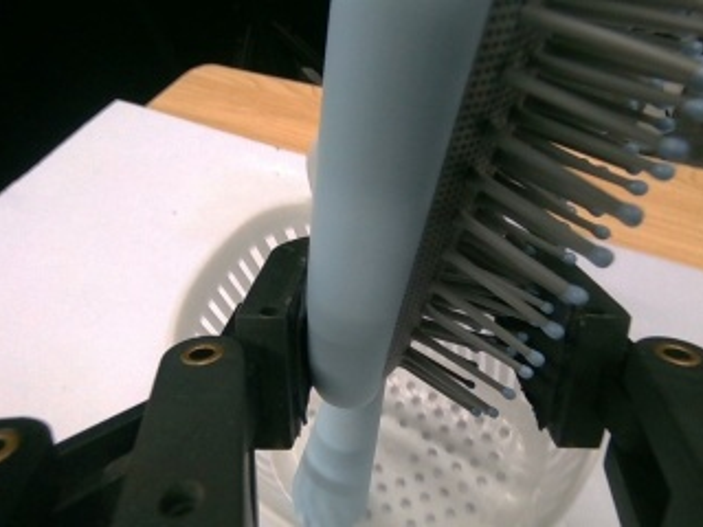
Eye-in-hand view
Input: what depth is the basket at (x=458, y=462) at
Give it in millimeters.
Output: Roughly 201 mm.
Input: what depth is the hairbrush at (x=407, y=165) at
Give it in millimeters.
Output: Roughly 59 mm.
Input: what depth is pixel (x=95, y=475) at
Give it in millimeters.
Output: Roughly 65 mm.
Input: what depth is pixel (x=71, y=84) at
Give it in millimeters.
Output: Roughly 1035 mm.
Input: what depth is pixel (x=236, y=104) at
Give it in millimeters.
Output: Roughly 439 mm.
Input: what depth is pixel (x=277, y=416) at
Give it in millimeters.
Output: Roughly 81 mm.
